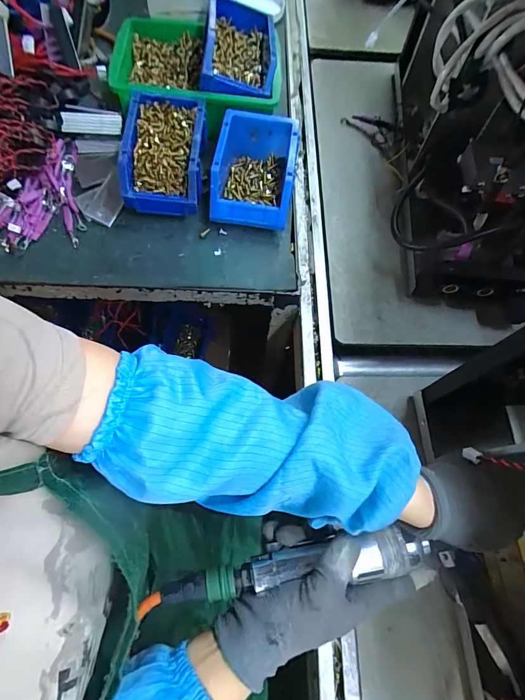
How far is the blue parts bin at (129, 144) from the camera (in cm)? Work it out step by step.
Edge pixels: (159, 96), (159, 215)
Actual size ≈ 17.2 cm
Size in the image = 215 - 96 = 119 px
Focal length ≈ 370 px
Depth = focal length · actual size / size in the image = 370 · 17.2 / 119 = 53.5 cm
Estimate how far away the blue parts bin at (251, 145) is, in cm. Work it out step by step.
Edge pixels: (262, 114), (246, 226)
Actual size ≈ 16.4 cm
Size in the image = √((262 - 246)² + (226 - 114)²) = 113 px
Depth = focal length · actual size / size in the image = 370 · 16.4 / 113 = 53.7 cm
